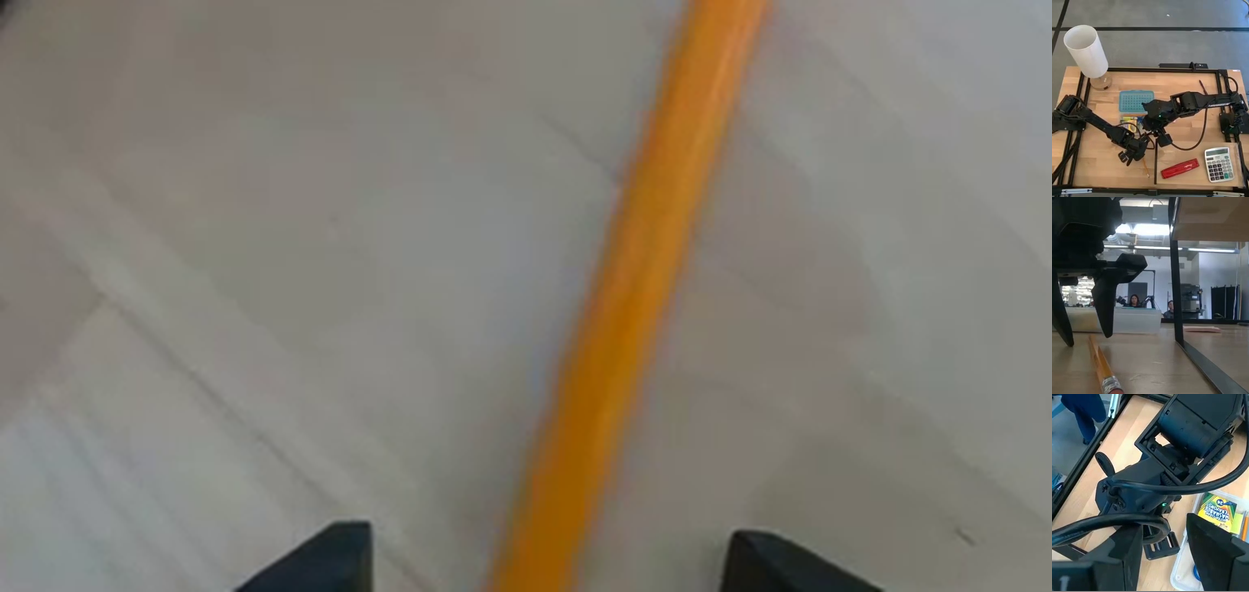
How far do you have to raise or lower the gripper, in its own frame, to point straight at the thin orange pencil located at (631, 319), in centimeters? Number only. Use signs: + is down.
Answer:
-2.6
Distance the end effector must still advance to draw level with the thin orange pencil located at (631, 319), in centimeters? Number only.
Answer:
0.7
